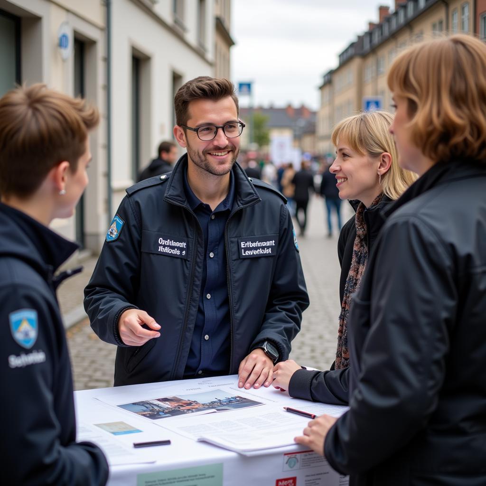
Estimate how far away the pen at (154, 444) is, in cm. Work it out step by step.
Edges: (133, 445), (171, 442)
True span across the view: about 10.9 cm
Apparent span = sqrt((171 - 133)^2 + (445 - 442)^2) = 38 px
Focal length: about 670 px
Distance from the camera = focal length * true span / apparent span = 670 * 10.9 / 38 = 192.2 cm
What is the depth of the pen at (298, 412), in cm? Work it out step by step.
Edges: (283, 408), (315, 417)
True span across the view: about 11.1 cm
Apparent span = sqrt((315 - 283)^2 + (417 - 408)^2) = 33 px
Distance from the camera = focal length * true span / apparent span = 670 * 11.1 / 33 = 225.4 cm
